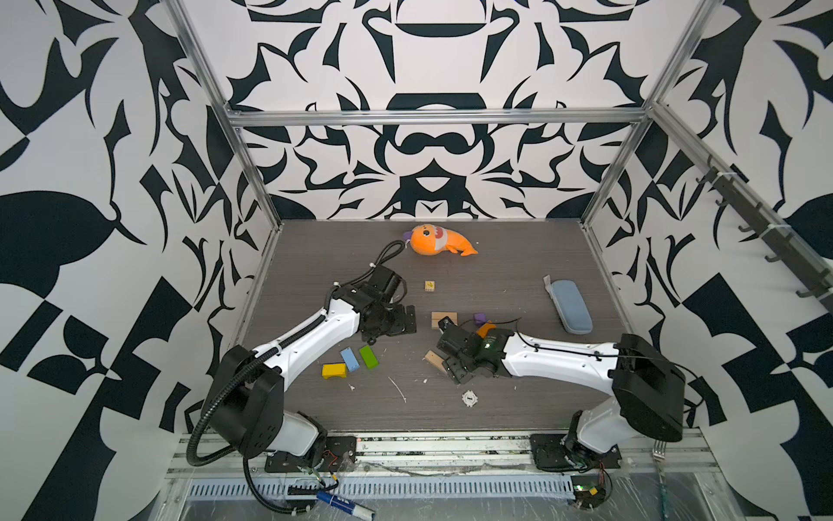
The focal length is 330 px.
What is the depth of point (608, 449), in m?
0.615
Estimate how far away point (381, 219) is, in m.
1.282
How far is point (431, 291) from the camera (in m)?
1.033
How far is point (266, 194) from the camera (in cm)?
117.1
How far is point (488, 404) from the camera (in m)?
0.823
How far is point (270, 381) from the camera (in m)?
0.420
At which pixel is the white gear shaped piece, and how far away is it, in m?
(469, 397), 0.833 m
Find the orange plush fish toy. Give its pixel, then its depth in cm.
(424, 239), 107.3 cm
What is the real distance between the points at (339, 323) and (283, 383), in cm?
12.2
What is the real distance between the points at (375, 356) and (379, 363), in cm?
2.2
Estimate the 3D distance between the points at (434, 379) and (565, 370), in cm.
42.8
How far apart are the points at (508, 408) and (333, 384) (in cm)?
44.8
